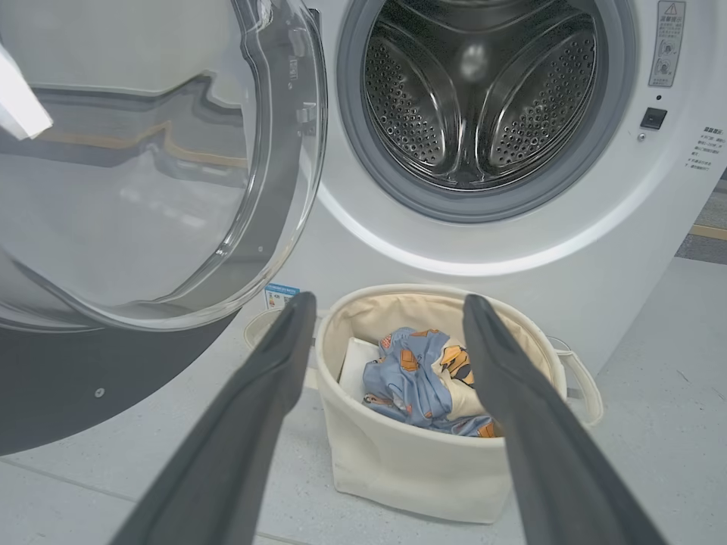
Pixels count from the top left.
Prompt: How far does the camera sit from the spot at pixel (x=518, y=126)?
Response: ~43.8 cm

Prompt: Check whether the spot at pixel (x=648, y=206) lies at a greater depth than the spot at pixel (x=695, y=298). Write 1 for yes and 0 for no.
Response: 0

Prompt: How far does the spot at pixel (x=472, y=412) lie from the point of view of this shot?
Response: ~40.7 cm

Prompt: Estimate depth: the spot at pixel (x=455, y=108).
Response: ~45.6 cm

